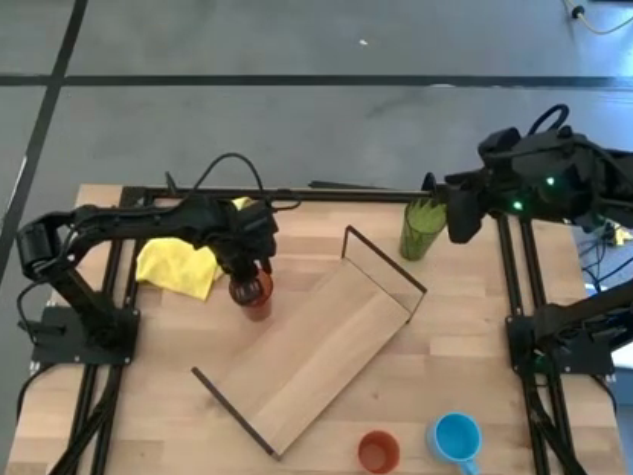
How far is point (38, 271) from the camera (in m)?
0.680
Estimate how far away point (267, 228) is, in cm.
86.4
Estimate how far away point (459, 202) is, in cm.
59.9
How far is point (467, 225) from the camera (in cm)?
60.9
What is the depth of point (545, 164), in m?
0.512
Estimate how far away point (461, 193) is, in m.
0.614
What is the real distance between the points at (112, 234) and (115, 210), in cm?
3.7
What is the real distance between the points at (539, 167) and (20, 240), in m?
0.682
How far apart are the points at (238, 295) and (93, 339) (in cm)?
29.3
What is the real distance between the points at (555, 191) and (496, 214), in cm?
11.6
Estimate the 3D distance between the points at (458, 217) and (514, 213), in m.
0.081
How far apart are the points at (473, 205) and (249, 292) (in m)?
0.463
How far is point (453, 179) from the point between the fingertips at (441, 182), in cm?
1.8
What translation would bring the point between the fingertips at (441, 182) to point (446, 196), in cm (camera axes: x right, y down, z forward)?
-0.1, 2.5, -2.7
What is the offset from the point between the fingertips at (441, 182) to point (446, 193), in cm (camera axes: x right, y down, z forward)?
-0.2, 2.1, -3.0
